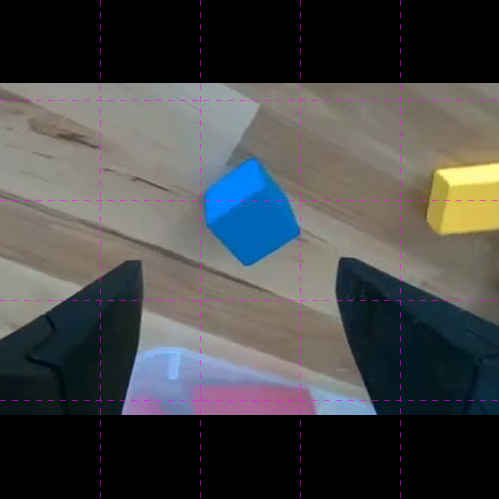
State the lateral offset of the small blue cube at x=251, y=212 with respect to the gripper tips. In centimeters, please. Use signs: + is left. -0.9
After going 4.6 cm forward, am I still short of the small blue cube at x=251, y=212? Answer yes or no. yes
